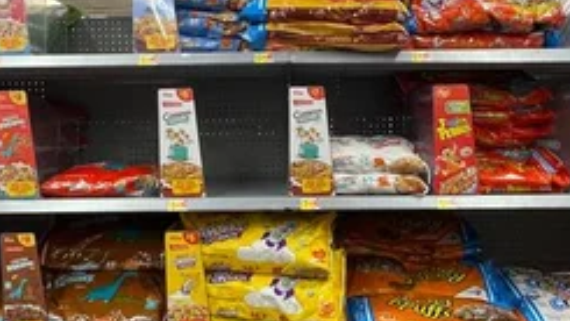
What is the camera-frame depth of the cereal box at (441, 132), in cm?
199.9
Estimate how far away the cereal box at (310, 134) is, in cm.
197.6
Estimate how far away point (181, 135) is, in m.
1.992
